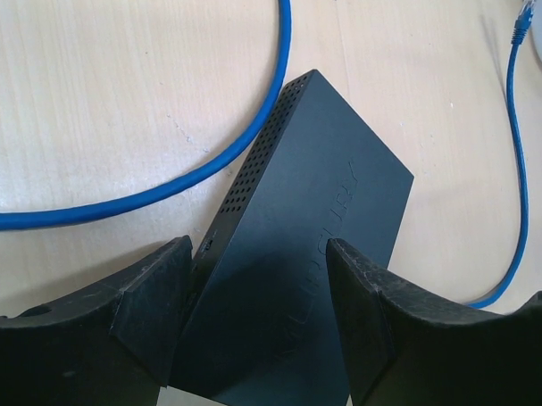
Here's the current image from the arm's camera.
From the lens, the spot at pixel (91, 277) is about 5.3 inches away.
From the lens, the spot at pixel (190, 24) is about 6.6 inches away.
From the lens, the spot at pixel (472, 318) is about 2.4 inches away.
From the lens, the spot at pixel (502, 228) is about 14.0 inches away.
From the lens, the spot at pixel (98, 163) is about 5.5 inches away.
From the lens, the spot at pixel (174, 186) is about 6.0 inches away.
